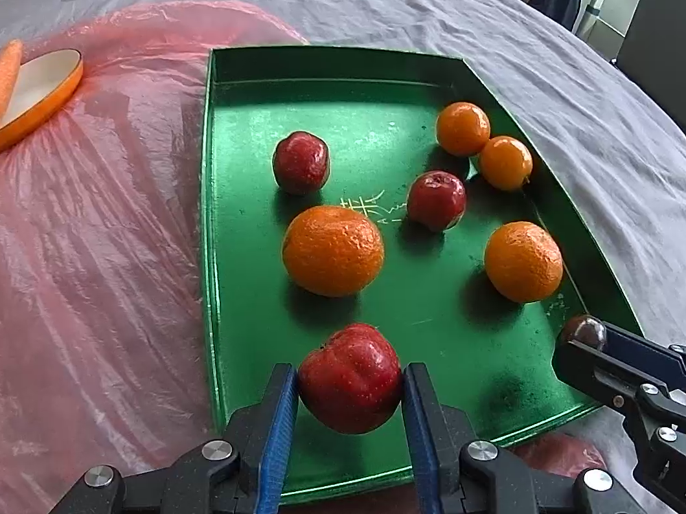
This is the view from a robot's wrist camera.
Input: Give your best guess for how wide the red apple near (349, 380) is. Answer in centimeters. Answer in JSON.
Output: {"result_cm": 3.1}
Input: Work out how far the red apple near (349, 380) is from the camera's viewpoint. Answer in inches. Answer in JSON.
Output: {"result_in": 4.3}
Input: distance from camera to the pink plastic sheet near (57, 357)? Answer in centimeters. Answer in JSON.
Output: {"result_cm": 14.1}
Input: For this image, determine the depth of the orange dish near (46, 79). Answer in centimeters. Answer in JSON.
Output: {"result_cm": 28.1}
